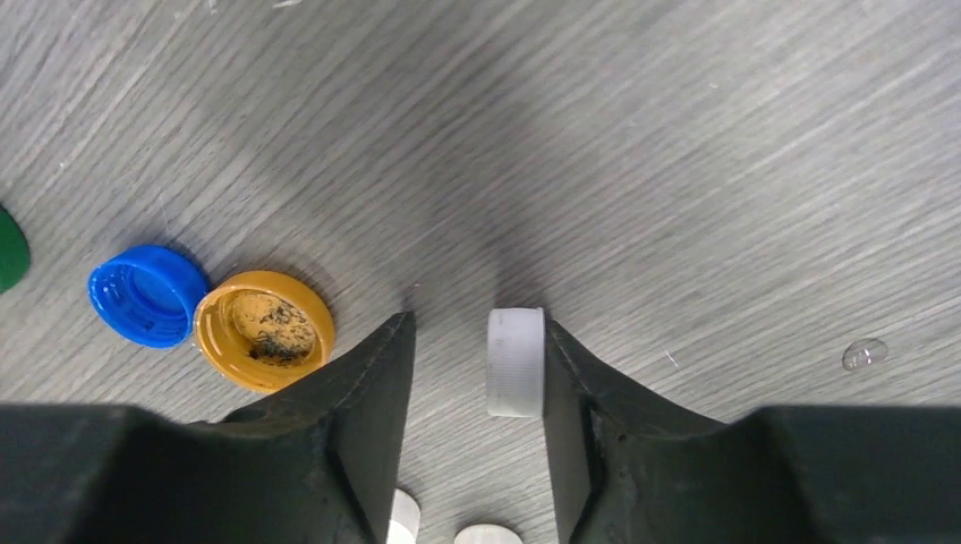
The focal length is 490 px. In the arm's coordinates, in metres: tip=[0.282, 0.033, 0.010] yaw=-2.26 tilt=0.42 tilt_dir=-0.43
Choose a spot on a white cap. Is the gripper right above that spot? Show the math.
White cap: at (515, 323)
Where the gripper would land: (474, 323)
Offset right in the image ≈ 0.012 m
Offset up in the image ≈ 0.007 m
Image right, in the arm's axes = (cos(yaw), sin(yaw)) = (cos(-2.26), sin(-2.26)) = (-0.636, -0.772)
Image up, in the arm's axes = (-sin(yaw), cos(yaw)) = (0.772, -0.636)
Move = offset right * image right + offset up * image up = 0.012 * (-0.636, -0.772) + 0.007 * (0.772, -0.636) = (-0.002, -0.014) m
Target = tip + move = (0.282, 0.033) + (-0.002, -0.014) = (0.280, 0.019) m
Distance to move = sqrt((-0.002)^2 + (-0.014)^2) = 0.014 m
Lined up (within 0.02 m)? 0.014 < 0.02, so yes
